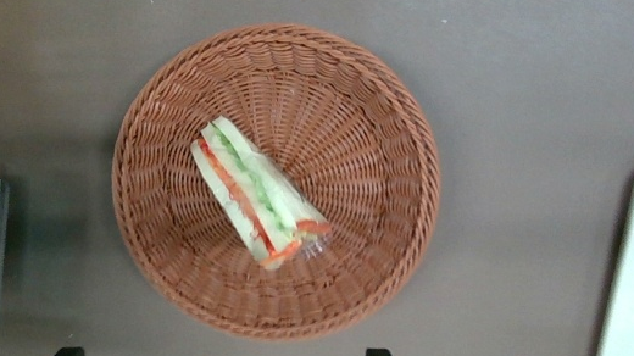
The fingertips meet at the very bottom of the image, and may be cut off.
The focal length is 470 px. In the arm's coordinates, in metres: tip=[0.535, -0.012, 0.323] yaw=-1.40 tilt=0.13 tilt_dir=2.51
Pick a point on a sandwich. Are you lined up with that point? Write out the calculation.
Sandwich: at (259, 196)
Where the gripper would land: (272, 201)
Offset right in the image ≈ -0.011 m
Offset up in the image ≈ 0.002 m
Image right, in the arm's axes = (cos(yaw), sin(yaw)) = (cos(-1.40), sin(-1.40)) = (0.170, -0.985)
Image up, in the arm's axes = (-sin(yaw), cos(yaw)) = (0.985, 0.170)
Move = offset right · image right + offset up · image up = -0.011 · (0.170, -0.985) + 0.002 · (0.985, 0.170) = (0.000, 0.011) m
Target = tip + move = (0.535, -0.012) + (0.000, 0.011) = (0.535, -0.001) m
Distance to move = √(0.000² + 0.011²) = 0.011 m
Lined up (within 0.02 m)? 0.011 < 0.02, so yes
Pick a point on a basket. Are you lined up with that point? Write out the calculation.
Basket: at (383, 138)
Where the gripper would land: (272, 201)
Offset right in the image ≈ 0.098 m
Offset up in the image ≈ 0.039 m
Image right, in the arm's axes = (cos(yaw), sin(yaw)) = (cos(-1.40), sin(-1.40)) = (0.170, -0.985)
Image up, in the arm's axes = (-sin(yaw), cos(yaw)) = (0.985, 0.170)
Move = offset right · image right + offset up · image up = 0.098 · (0.170, -0.985) + 0.039 · (0.985, 0.170) = (0.055, -0.090) m
Target = tip + move = (0.535, -0.012) + (0.055, -0.090) = (0.590, -0.102) m
Distance to move = √(0.055² + (-0.090)²) = 0.105 m
Lined up (within 0.02 m)? 0.105 ≥ 0.02, so no
